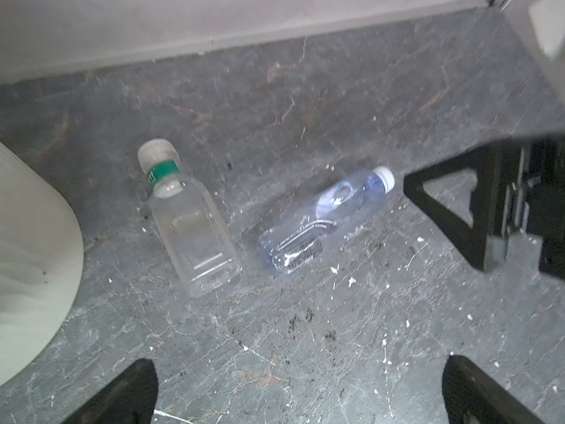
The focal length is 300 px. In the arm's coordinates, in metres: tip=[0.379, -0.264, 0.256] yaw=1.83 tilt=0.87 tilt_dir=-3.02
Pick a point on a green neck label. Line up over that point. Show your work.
Green neck label: at (165, 168)
Spot straight below the gripper: (262, 352)
Error right in the picture ≈ -0.113 m
Error up in the picture ≈ 0.170 m
Picture right, in the arm's axes = (cos(yaw), sin(yaw)) = (cos(1.83), sin(1.83)) = (-0.256, 0.967)
Picture up, in the arm's axes = (-sin(yaw), cos(yaw)) = (-0.967, -0.256)
Move = error right × picture right + error up × picture up = -0.113 × (-0.256, 0.967) + 0.170 × (-0.967, -0.256) = (-0.135, -0.153) m
Target = tip + move = (0.379, -0.264) + (-0.135, -0.153) = (0.244, -0.417) m
Distance to move = √((-0.135)² + (-0.153)²) = 0.204 m
Already lined up (within 0.02 m)? 0.204 ≥ 0.02, so no
